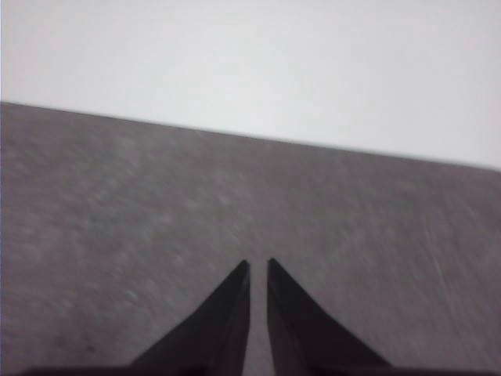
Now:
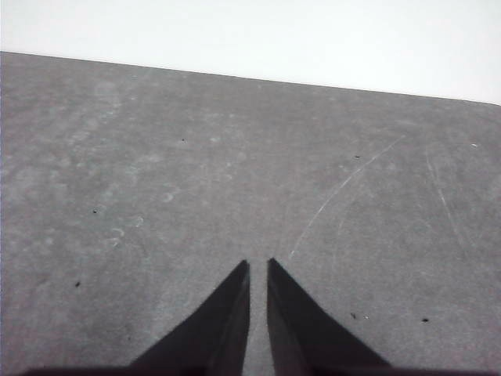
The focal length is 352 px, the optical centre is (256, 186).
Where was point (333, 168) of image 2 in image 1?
[333, 230]
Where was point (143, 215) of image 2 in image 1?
[153, 274]
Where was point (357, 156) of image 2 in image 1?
[357, 216]
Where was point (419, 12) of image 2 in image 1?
[417, 85]
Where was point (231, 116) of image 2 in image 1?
[240, 176]
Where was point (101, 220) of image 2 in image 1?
[115, 278]
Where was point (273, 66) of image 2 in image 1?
[281, 129]
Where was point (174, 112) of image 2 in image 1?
[188, 171]
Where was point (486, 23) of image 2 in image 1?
[482, 95]
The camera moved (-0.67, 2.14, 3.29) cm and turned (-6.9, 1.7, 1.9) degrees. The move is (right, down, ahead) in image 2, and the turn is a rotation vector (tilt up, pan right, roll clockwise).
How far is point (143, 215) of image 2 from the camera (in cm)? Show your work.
Same point in image 1: (153, 274)
Lens distortion: small
With the camera's turn undone = (153, 274) rotated by (6.9, -1.7, -1.9) degrees = (146, 234)
Shift in y = 234 − 215 = 19 px
Pixels from centre = 234 − 186 = 48 px
Depth = (focal length × move down − pixels from centre × move ahead) / shift = (352 × 2.14 − 48 × 3.29) / 19 = (753.28 − 157.92) / 19 = 595.36 / 19 = 31.3 cm
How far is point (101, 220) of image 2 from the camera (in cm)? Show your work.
Same point in image 1: (115, 278)
Lens distortion: small
With the camera's turn undone = (115, 278) rotated by (6.9, -1.7, -1.9) degrees = (109, 239)
Shift in y = 239 − 220 = 19 px
Pixels from centre = 239 − 186 = 53 px
Depth = (focal length × move down − pixels from centre × move ahead) / shift = (352 × 2.14 − 53 × 3.29) / 19 = (753.28 − 174.37) / 19 = 578.91 / 19 = 30.5 cm
